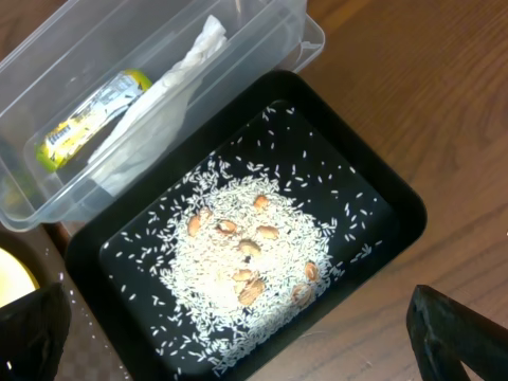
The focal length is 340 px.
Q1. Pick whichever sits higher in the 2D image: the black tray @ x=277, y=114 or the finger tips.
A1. The black tray @ x=277, y=114.

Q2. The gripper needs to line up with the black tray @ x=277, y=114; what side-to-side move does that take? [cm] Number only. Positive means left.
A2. -4.1

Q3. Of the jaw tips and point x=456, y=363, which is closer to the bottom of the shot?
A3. Point x=456, y=363.

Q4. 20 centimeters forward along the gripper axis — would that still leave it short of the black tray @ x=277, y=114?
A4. Yes.

